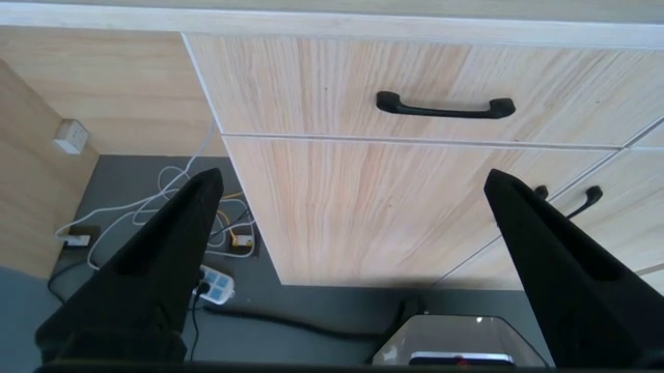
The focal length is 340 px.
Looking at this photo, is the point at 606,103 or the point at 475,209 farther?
the point at 475,209

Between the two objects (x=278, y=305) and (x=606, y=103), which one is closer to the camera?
(x=606, y=103)

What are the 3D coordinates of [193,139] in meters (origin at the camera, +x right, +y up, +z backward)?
(-0.426, 0.157, -1.057)

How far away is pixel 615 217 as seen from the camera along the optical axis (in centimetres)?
54.5

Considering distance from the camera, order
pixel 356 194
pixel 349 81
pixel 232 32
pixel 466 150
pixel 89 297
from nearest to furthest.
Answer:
pixel 89 297 → pixel 232 32 → pixel 349 81 → pixel 466 150 → pixel 356 194

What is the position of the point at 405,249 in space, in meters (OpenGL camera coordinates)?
(0.142, -0.115, -0.679)

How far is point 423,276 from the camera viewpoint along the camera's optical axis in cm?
86.4

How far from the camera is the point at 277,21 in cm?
24.7

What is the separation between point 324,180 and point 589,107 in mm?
289

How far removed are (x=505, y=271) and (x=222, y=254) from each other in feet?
2.48

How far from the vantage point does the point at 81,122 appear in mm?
999

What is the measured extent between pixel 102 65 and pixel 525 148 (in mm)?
918

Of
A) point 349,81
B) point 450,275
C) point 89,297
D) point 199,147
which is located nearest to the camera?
point 89,297

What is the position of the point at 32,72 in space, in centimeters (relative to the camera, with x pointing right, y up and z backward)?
(-73.0, 28.9, -84.2)

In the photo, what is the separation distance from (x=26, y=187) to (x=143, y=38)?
0.50 metres

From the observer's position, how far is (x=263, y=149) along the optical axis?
0.39 meters

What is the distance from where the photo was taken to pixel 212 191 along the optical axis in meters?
0.12

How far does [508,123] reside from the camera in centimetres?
34.9

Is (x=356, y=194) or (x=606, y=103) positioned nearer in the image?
(x=606, y=103)

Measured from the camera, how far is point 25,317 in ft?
3.04

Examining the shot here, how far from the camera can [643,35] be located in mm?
259

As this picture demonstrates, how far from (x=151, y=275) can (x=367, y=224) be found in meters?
0.51

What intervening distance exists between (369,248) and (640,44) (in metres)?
0.50
